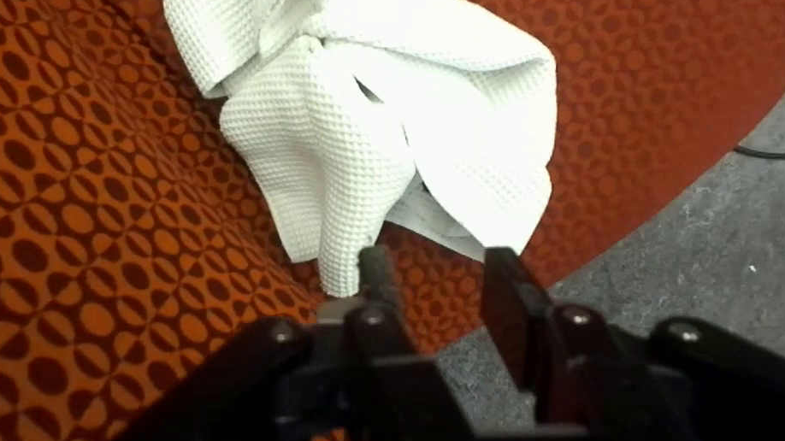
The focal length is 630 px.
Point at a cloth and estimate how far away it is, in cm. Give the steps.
Location: (386, 85)
Opposite edges: (232, 144), (483, 9)
Size in the image = √((483 - 232)² + (144 - 9)²) = 285 px
Real size ≈ 18.9 cm
Distance = focal length · real size / size in the image = 630 · 18.9 / 285 = 41.8 cm
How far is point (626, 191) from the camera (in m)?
0.443
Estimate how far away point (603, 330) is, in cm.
12.1
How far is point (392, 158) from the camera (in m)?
0.390
